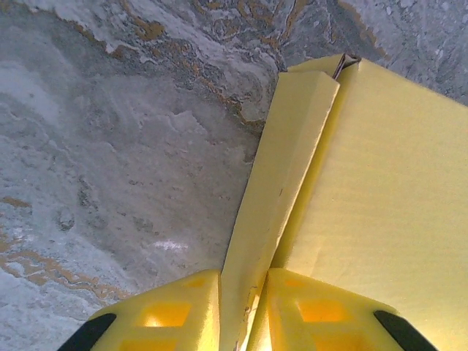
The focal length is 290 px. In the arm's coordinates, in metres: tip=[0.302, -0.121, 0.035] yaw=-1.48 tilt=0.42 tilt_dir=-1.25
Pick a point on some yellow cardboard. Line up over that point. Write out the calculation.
Yellow cardboard: at (293, 129)
Going straight down, the gripper lands at: (241, 283)
Error right in the image ≈ 0.016 m
Error up in the image ≈ 0.049 m
Image right, in the arm's axes = (cos(yaw), sin(yaw)) = (cos(-1.48), sin(-1.48)) = (0.091, -0.996)
Image up, in the arm's axes = (-sin(yaw), cos(yaw)) = (0.996, 0.091)
Move = error right * image right + error up * image up = 0.016 * (0.091, -0.996) + 0.049 * (0.996, 0.091) = (0.050, -0.011) m
Target = tip + move = (0.302, -0.121) + (0.050, -0.011) = (0.352, -0.132) m
Length of the move = sqrt(0.050^2 + (-0.011)^2) = 0.051 m
Already lined up (within 0.02 m)? 0.051 >= 0.02, so no
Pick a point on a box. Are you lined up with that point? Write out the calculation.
Box: at (355, 205)
Going straight down, the gripper lands at: (241, 283)
Error right in the image ≈ 0.038 m
Error up in the image ≈ 0.024 m
Image right, in the arm's axes = (cos(yaw), sin(yaw)) = (cos(-1.48), sin(-1.48)) = (0.091, -0.996)
Image up, in the arm's axes = (-sin(yaw), cos(yaw)) = (0.996, 0.091)
Move = error right * image right + error up * image up = 0.038 * (0.091, -0.996) + 0.024 * (0.996, 0.091) = (0.027, -0.036) m
Target = tip + move = (0.302, -0.121) + (0.027, -0.036) = (0.329, -0.157) m
Length of the move = sqrt(0.027^2 + (-0.036)^2) = 0.045 m
Lined up (within 0.02 m)? 0.045 >= 0.02, so no
